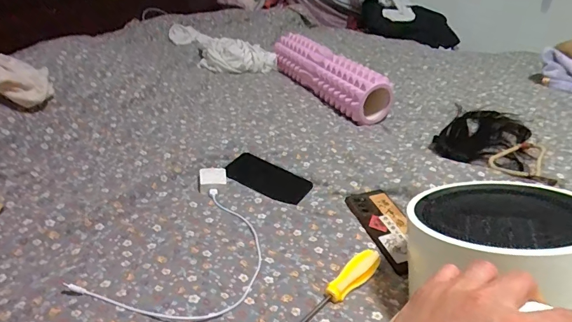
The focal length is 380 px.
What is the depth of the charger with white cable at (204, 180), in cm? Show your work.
Edge pixels: (74, 292), (223, 169)
Physical span parallel to the image plane ≈ 27.7 cm
Apparent span = √((223 − 74)² + (292 − 169)²) = 193 px
Depth = focal length × physical span ÷ apparent span = 380 × 27.7 ÷ 193 = 54.5 cm
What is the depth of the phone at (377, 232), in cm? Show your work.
Edge pixels: (349, 195), (407, 274)
Physical span parallel to the image plane ≈ 15.1 cm
Apparent span = √((407 − 349)² + (274 − 195)²) = 98 px
Depth = focal length × physical span ÷ apparent span = 380 × 15.1 ÷ 98 = 58.6 cm
